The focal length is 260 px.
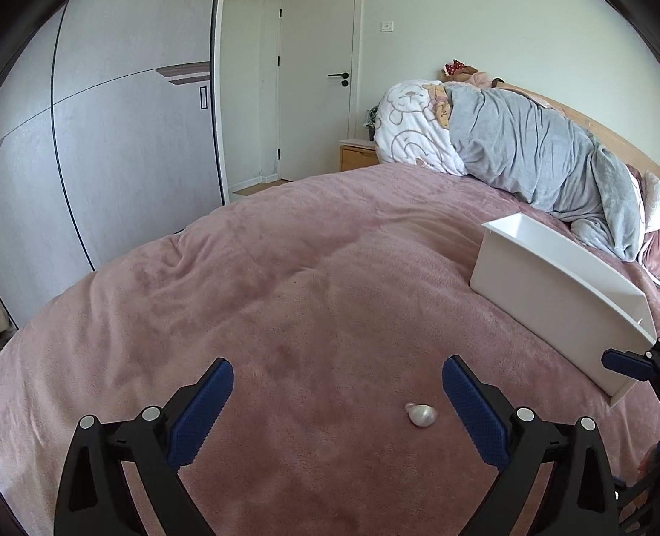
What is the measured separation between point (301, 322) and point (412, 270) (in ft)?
0.541

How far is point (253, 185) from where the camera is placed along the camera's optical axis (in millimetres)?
2349

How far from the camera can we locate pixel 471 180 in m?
0.827

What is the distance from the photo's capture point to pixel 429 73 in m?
1.183

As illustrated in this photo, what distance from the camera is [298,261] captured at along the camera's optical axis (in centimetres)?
31.4

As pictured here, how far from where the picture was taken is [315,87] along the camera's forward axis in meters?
1.735

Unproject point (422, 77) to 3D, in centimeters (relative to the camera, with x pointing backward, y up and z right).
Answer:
(-122.1, 118.7, 55.5)

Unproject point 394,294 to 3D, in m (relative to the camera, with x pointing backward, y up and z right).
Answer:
(-0.284, -0.029, 0.072)

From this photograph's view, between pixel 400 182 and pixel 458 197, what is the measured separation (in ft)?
0.554

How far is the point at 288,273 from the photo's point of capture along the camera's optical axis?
0.298 metres

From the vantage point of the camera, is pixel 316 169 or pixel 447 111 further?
pixel 316 169

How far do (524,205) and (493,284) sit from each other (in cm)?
65.7

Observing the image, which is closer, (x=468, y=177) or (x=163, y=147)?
(x=468, y=177)

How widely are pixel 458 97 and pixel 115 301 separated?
42.30 inches

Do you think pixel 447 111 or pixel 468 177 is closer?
pixel 447 111

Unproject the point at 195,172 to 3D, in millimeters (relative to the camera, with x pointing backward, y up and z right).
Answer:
(-1292, 558, -769)

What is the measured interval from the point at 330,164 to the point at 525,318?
200.2cm

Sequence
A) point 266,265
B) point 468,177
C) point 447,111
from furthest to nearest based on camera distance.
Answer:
point 468,177 > point 447,111 > point 266,265

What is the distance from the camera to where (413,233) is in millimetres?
416

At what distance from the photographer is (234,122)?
187.8 cm

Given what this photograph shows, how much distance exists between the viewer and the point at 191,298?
0.833 ft

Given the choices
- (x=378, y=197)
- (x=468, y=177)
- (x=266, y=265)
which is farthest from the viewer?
(x=468, y=177)
